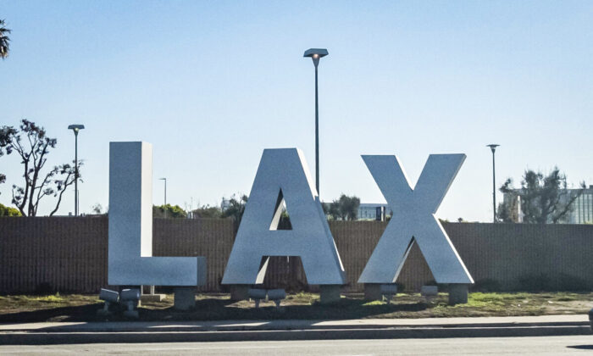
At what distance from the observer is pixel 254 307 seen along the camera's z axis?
69.1 ft

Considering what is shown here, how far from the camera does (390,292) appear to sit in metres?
21.8

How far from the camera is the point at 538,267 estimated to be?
2981 centimetres

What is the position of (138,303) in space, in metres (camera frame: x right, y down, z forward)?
(-4.29, 3.41, 21.14)

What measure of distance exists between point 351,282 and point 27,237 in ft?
37.0

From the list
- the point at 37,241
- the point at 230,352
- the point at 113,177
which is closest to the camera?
the point at 230,352

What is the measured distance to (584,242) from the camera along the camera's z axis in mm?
30516

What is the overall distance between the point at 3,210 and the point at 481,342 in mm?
43073

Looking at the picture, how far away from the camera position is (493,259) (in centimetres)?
2930

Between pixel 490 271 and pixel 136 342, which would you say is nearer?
pixel 136 342

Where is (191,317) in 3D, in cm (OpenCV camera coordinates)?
(-258, 341, 1905)

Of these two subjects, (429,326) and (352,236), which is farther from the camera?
(352,236)

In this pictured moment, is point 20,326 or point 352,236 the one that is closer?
point 20,326

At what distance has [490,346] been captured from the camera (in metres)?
14.8

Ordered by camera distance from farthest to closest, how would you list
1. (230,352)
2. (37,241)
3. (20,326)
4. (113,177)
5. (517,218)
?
(517,218) > (37,241) > (113,177) > (20,326) > (230,352)

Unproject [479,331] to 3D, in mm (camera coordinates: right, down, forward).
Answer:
(4043, 3389, 17172)

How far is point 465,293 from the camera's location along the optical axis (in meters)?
22.3

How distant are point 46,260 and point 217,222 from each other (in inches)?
231

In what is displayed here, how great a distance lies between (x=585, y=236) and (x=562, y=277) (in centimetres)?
206

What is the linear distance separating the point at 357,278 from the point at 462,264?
252 inches

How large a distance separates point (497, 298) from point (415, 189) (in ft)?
15.1

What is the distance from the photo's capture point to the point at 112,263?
21188 millimetres

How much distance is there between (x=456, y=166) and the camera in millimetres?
22406
